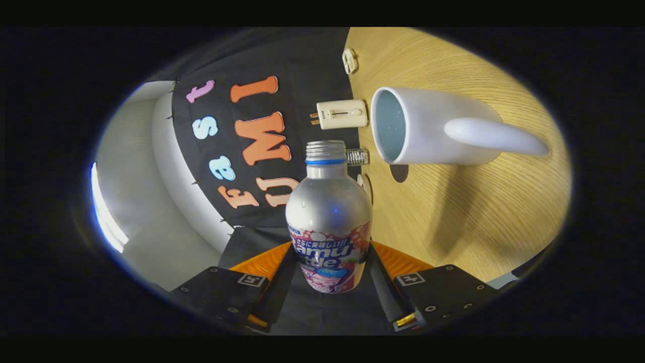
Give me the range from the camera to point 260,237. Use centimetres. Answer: around 140.0 cm
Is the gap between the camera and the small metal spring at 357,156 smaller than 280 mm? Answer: no
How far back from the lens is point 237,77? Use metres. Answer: around 0.592 m
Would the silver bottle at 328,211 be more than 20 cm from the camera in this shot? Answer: no
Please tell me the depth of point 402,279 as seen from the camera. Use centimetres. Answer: around 7.1 cm
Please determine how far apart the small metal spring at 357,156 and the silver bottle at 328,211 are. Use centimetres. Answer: around 58.4 cm
